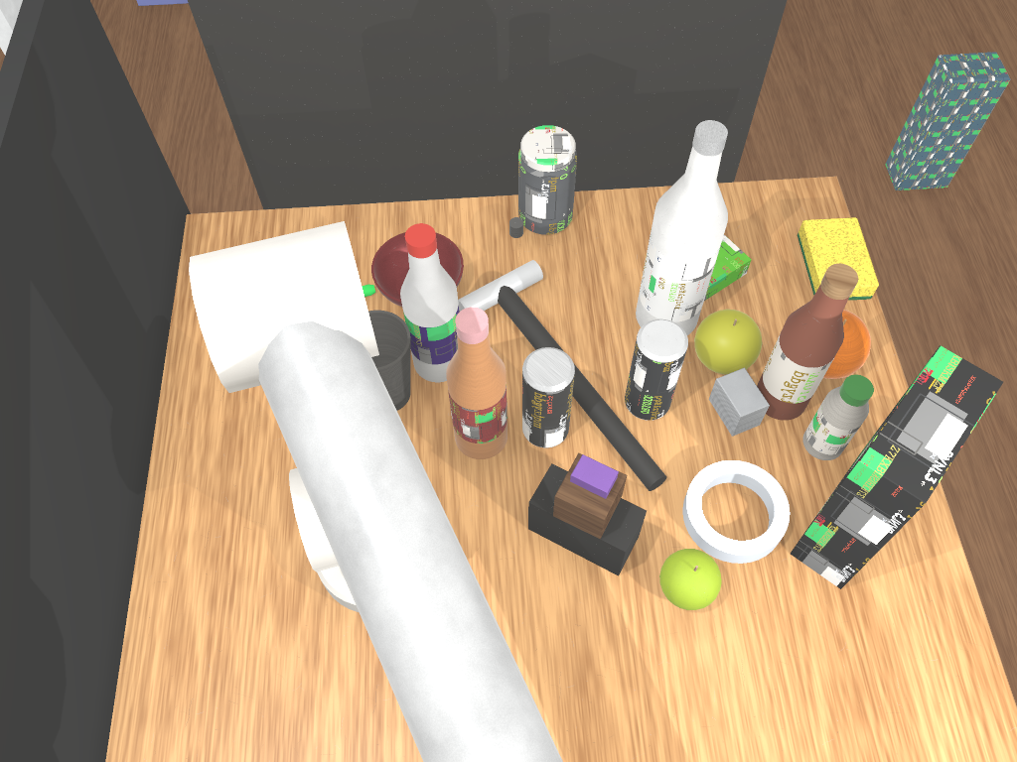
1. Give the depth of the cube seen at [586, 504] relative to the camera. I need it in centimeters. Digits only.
84.8
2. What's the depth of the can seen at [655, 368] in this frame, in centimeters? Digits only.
93.3
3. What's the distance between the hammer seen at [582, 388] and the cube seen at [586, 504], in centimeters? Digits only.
20.9
